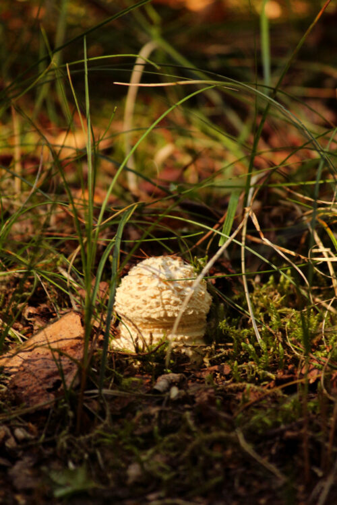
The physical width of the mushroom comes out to 5 centimeters.
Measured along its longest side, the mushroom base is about 4 centimeters.
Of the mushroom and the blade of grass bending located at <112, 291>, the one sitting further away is the mushroom.
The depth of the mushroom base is 31 centimeters.
